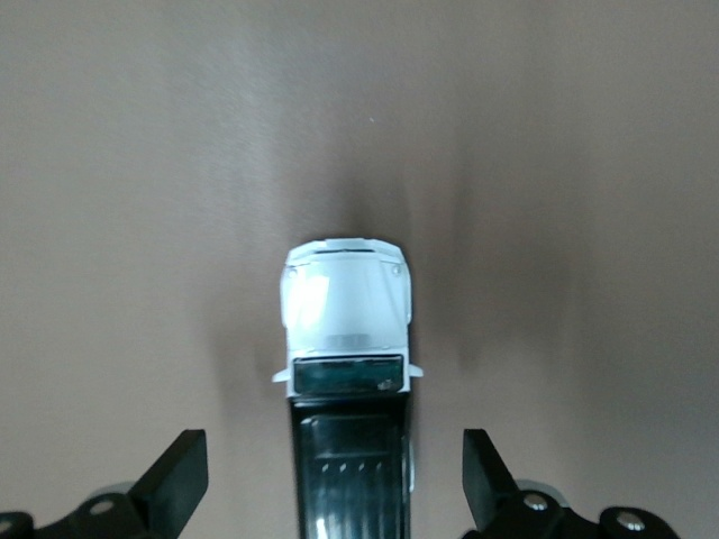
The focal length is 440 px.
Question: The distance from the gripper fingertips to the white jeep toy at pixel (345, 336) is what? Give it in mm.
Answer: 39 millimetres

